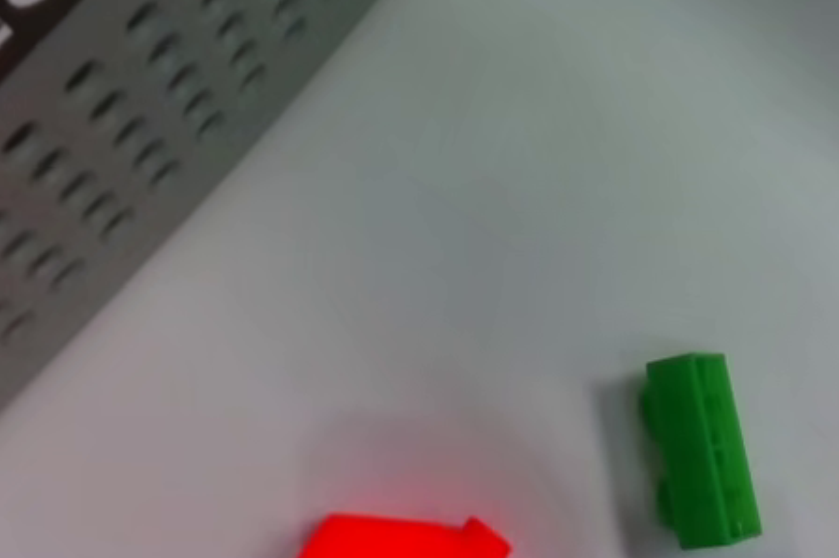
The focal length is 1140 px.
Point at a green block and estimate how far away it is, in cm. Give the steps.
Location: (690, 409)
Edges: (676, 358), (715, 545)
Apparent span = √((715 - 676)² + (545 - 358)²) = 191 px
True span ≈ 3.1 cm
Distance from the camera = focal length · true span / apparent span = 1140 · 3.1 / 191 = 18.5 cm
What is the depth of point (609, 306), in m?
0.22
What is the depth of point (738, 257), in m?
0.22
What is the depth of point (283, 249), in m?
0.21
